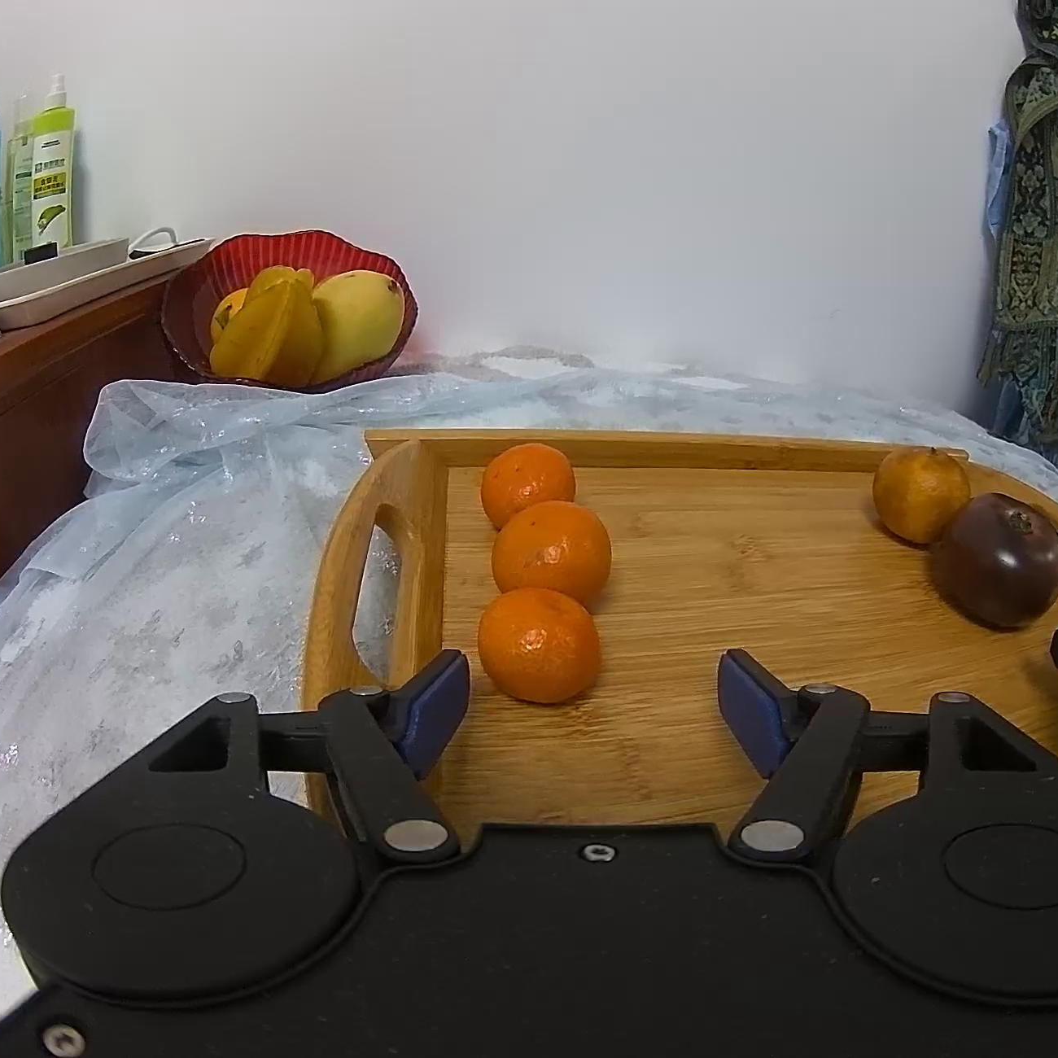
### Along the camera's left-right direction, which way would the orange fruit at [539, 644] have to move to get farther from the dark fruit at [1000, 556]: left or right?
left

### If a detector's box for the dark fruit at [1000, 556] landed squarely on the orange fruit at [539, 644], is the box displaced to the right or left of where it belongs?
left

